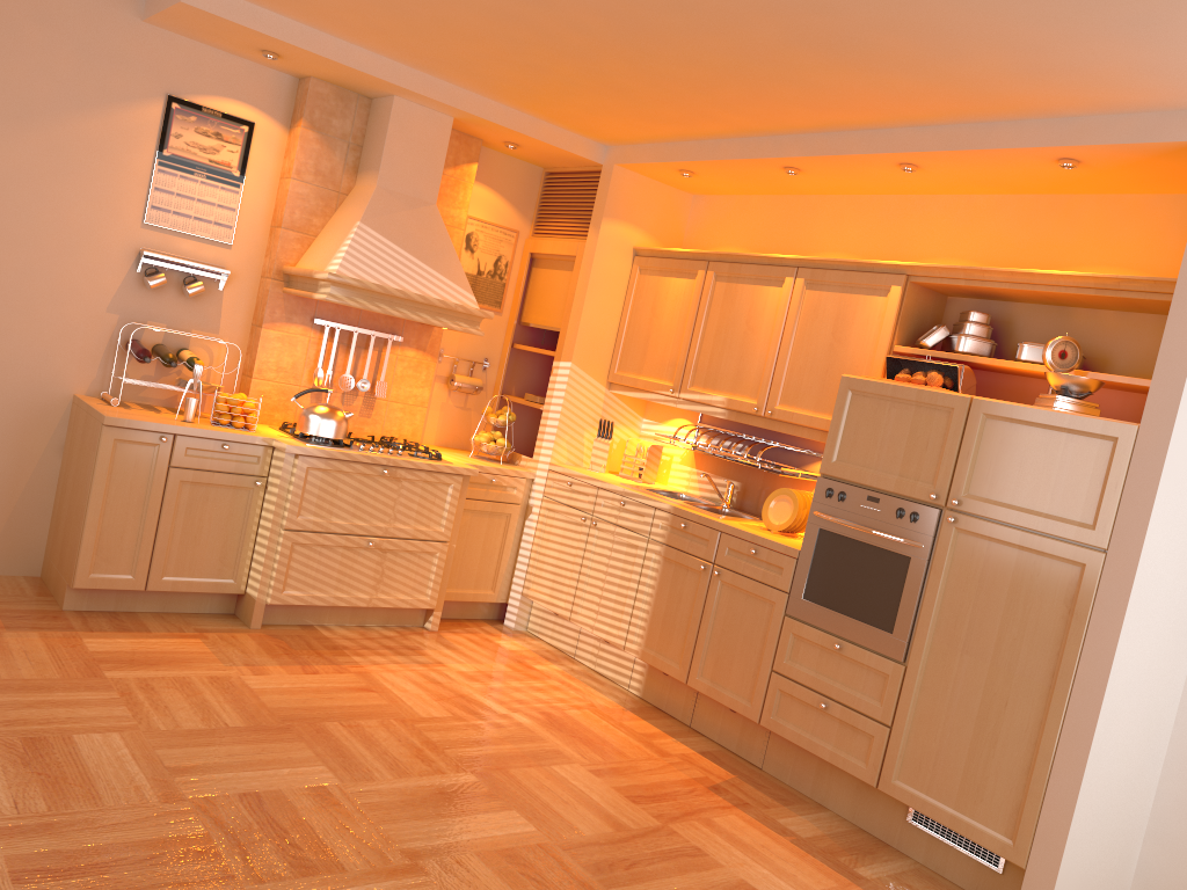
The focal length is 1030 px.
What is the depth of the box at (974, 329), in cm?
426.8
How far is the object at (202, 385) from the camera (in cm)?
493.8
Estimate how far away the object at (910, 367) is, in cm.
411.8
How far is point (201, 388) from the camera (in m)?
4.934
